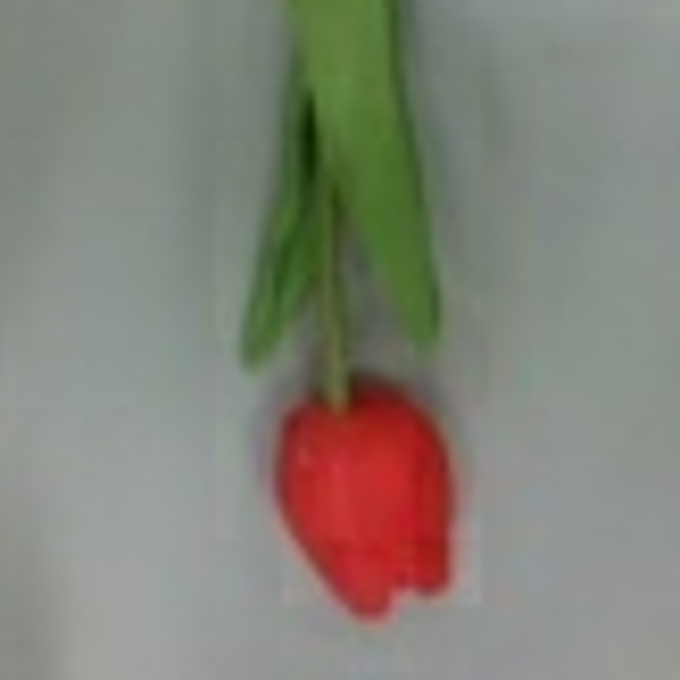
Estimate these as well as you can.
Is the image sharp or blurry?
Blurry and low-resolution.
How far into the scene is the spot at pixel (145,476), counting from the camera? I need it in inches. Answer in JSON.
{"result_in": 10.2}
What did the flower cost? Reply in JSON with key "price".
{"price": "can't tell from the photo"}
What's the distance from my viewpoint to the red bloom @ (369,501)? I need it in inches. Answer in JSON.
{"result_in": 9.0}
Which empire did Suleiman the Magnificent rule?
The Ottoman Empire.
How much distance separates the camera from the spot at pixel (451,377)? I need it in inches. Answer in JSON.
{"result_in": 9.7}
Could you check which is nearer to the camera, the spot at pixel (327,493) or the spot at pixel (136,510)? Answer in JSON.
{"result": "spot at pixel (327,493)"}
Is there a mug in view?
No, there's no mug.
